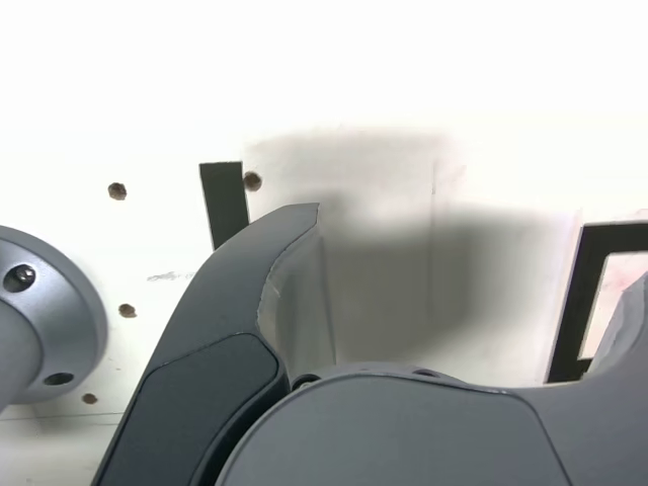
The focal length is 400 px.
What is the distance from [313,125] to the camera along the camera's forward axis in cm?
17.9

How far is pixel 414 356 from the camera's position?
0.765 feet

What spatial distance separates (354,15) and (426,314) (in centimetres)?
15.3

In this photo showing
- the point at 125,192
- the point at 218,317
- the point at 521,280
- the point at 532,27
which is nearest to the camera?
the point at 218,317

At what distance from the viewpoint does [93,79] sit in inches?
6.62

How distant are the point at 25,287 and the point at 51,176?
55 mm

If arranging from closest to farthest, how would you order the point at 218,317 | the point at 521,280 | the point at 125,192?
the point at 218,317 → the point at 125,192 → the point at 521,280

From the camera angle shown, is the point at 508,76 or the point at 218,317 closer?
the point at 218,317

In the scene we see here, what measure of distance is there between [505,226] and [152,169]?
0.579 ft

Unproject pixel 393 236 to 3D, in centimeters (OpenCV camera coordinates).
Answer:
(3.7, -0.4, 20.2)

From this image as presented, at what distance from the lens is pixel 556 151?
0.617ft

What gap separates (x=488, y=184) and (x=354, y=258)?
0.075m

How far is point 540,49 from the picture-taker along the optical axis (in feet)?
0.558

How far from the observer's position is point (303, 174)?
18.8 centimetres

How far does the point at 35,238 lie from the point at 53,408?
0.114m

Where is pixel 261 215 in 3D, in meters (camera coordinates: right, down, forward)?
(-0.029, -0.014, 0.195)

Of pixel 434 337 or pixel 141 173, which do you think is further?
pixel 434 337

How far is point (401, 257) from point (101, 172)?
0.152 metres

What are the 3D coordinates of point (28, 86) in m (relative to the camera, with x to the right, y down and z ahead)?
(-0.125, -0.067, 0.168)

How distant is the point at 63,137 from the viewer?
177 mm

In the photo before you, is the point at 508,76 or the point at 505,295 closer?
the point at 508,76

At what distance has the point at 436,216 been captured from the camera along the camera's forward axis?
199 mm

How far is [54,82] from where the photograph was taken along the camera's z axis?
0.550 feet
